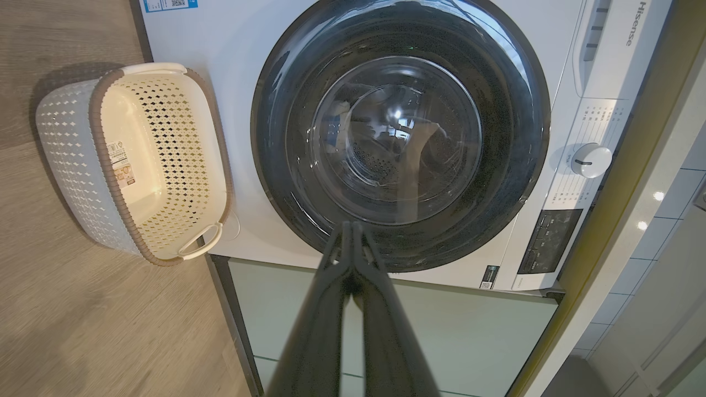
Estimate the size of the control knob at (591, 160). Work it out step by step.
True size ~ 5.6 cm
Opposite edges: (574, 153), (607, 168)
Size in the image = sqrt((607 - 574)**2 + (168 - 153)**2) = 36 px
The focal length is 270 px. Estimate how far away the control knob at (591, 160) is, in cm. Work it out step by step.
Distance from the camera = focal length * true size / size in the image = 270 * 5.6 / 36 = 42.0 cm
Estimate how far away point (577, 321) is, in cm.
50.8
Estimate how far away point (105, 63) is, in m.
0.420
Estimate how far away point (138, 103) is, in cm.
47.0
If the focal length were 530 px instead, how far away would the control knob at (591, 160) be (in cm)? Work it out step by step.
Distance from the camera = focal length * true size / size in the image = 530 * 5.6 / 36 = 82.4 cm
